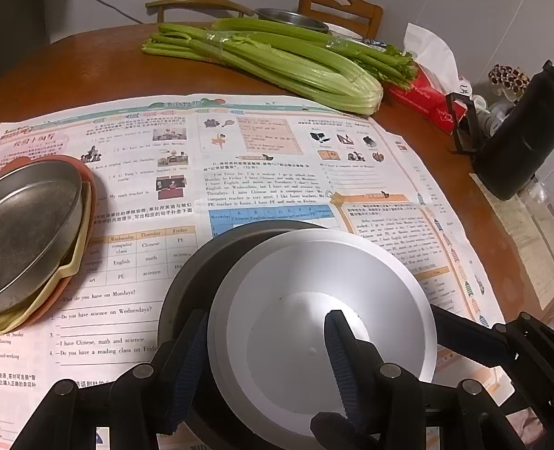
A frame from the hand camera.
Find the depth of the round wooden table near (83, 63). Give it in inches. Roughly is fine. ~14 in
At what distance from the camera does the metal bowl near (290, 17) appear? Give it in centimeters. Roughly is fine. ~53 cm
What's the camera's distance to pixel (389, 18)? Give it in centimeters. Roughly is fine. ~97 cm
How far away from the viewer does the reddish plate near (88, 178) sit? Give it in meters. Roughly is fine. ~0.18 m
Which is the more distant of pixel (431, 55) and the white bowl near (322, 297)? pixel (431, 55)
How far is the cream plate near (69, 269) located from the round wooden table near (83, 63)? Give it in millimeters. ~437 mm
